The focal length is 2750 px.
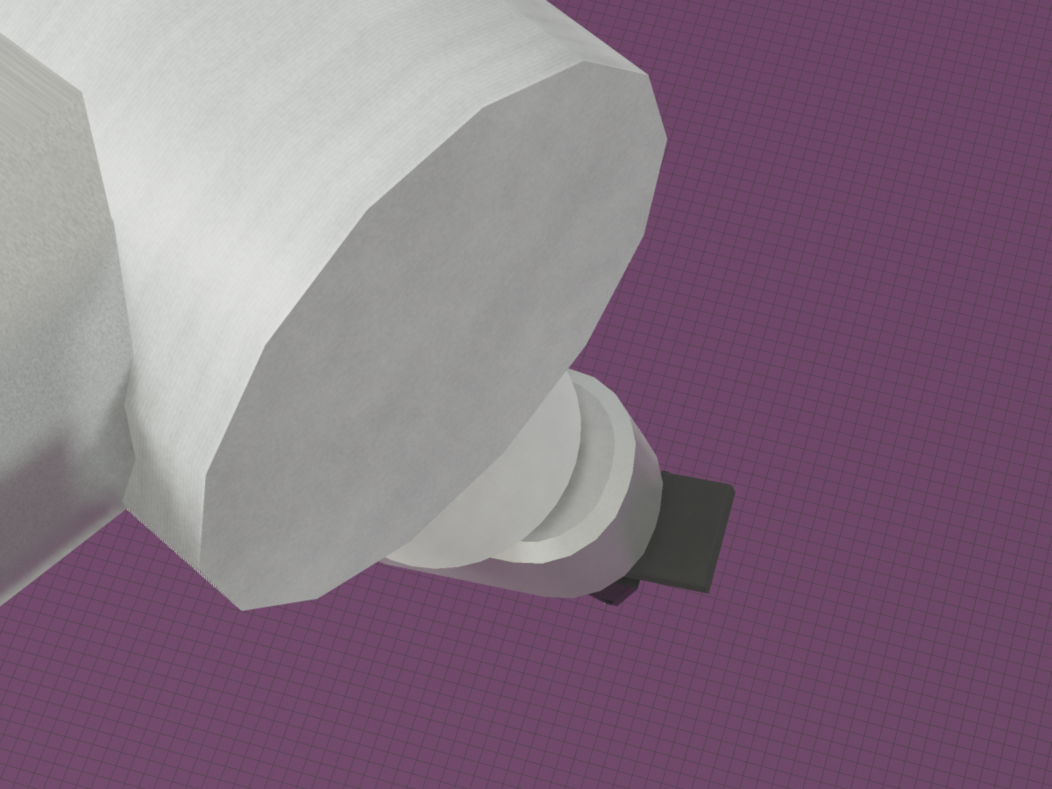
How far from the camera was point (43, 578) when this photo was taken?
1721 mm

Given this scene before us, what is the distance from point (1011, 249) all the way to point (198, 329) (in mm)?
1508

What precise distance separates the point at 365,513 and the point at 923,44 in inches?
60.75

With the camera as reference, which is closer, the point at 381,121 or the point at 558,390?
the point at 381,121

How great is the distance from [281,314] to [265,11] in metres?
0.045

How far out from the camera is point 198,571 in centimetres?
40.8

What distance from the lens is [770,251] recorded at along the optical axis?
1835 mm

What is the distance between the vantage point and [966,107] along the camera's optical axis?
1.891 m

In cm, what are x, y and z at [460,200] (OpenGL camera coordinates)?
(-0.9, 2.7, -38.6)

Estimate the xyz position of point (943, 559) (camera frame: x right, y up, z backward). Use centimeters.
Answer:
(26.1, -10.3, -171.8)

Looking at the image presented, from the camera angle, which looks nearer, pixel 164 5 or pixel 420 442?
pixel 164 5

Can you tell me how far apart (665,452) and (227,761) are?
34.2 centimetres

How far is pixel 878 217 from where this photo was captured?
184.7 centimetres

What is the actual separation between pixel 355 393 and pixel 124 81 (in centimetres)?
5.6

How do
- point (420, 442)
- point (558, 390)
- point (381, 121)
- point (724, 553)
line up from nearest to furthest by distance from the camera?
point (381, 121), point (420, 442), point (558, 390), point (724, 553)

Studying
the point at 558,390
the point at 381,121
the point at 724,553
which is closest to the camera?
the point at 381,121

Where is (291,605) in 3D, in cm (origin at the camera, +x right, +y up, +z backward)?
(-14.6, -13.1, -170.9)

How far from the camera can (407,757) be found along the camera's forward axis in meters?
1.658

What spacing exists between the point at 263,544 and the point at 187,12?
0.261ft

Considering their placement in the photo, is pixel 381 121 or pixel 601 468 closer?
pixel 381 121

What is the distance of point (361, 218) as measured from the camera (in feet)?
1.200

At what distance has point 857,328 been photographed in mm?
1804

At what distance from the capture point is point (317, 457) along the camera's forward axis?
402 millimetres
